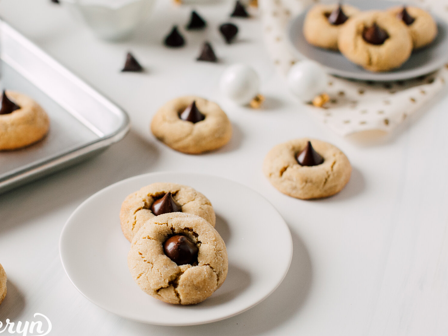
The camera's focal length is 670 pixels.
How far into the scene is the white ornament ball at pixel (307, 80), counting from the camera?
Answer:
~53.7 centimeters.
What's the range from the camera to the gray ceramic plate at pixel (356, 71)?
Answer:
~55.7 centimeters.
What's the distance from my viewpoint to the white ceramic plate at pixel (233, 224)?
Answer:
~43.1 centimeters.
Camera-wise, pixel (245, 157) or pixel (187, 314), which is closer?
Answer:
Pixel (187, 314).
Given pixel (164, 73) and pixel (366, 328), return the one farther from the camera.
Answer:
Pixel (164, 73).
